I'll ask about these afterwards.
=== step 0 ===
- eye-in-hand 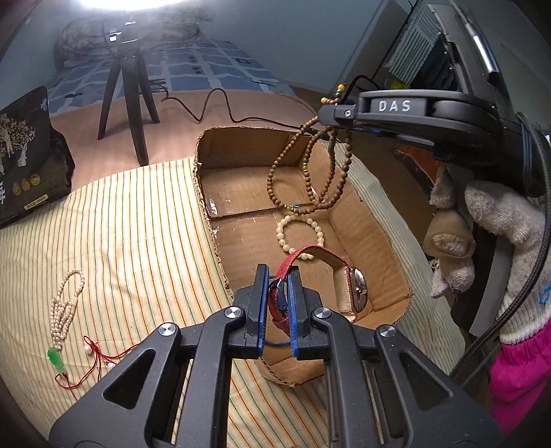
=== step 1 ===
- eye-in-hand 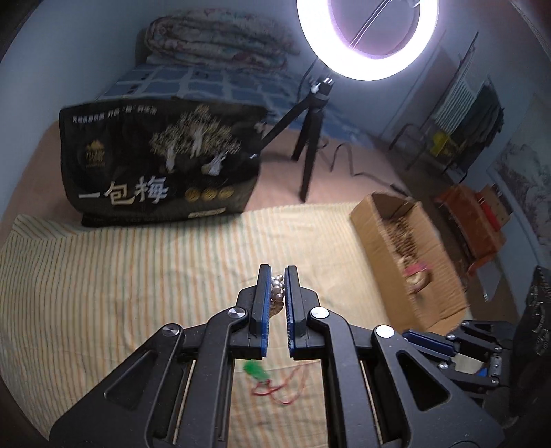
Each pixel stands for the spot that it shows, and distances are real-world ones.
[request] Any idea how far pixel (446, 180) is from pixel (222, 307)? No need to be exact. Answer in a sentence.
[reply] From pixel (446, 180) to pixel (222, 307) it is 314 cm.
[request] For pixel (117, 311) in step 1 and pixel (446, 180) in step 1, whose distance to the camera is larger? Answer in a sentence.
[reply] Of pixel (117, 311) in step 1 and pixel (446, 180) in step 1, the more distant from the viewpoint is pixel (446, 180) in step 1.
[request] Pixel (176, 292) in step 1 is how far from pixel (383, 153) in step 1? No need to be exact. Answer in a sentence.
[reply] Pixel (383, 153) in step 1 and pixel (176, 292) in step 1 sit about 189 cm from each other.
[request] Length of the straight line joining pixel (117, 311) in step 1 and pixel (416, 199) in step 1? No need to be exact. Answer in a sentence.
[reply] The vector from pixel (117, 311) in step 1 to pixel (416, 199) in step 1 has a length of 168 cm.
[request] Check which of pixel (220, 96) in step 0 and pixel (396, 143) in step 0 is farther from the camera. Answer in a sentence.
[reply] Seen from the camera, of pixel (220, 96) in step 0 and pixel (396, 143) in step 0 the further one is pixel (396, 143) in step 0.
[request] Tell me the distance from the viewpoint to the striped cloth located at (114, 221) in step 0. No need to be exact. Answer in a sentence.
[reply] The striped cloth located at (114, 221) in step 0 is at a depth of 18 cm.
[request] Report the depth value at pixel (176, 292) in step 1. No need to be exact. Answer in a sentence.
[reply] Pixel (176, 292) in step 1 sits 19 cm from the camera.
